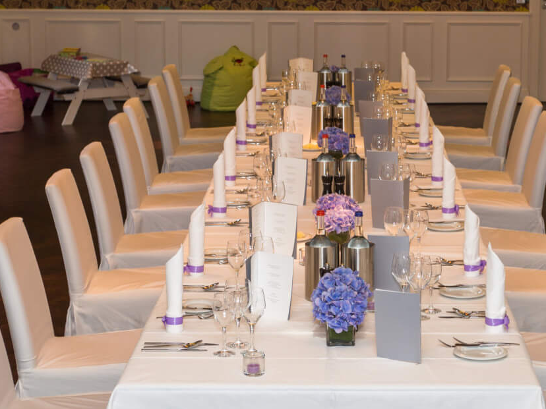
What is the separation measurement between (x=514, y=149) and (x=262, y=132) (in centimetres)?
132

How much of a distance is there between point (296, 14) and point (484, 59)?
6.50ft

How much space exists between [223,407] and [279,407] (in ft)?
0.44

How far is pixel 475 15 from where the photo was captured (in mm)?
13493

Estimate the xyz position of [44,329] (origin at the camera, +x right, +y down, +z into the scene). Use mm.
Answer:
(-732, 402, 4314)

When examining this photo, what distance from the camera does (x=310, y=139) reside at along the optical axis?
22.6ft

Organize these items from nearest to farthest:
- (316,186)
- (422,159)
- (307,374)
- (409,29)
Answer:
(307,374) < (316,186) < (422,159) < (409,29)

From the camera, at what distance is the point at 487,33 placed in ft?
44.4

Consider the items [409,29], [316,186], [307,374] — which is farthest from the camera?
[409,29]

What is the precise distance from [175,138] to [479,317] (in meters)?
4.46

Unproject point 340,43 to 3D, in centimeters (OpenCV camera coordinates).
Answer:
(70, -166, 1369)

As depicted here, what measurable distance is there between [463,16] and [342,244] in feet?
32.9

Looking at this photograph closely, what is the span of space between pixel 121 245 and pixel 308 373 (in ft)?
8.09

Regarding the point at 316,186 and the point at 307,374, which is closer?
the point at 307,374

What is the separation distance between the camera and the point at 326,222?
3846mm

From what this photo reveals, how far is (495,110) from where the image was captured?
26.4 ft

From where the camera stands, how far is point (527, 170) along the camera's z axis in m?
6.42

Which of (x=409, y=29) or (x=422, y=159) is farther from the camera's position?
(x=409, y=29)

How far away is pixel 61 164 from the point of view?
10.0 metres

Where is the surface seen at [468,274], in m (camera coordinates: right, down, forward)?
(0.61, 0.22, 4.10)

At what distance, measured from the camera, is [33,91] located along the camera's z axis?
1296 cm

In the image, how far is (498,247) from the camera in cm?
537
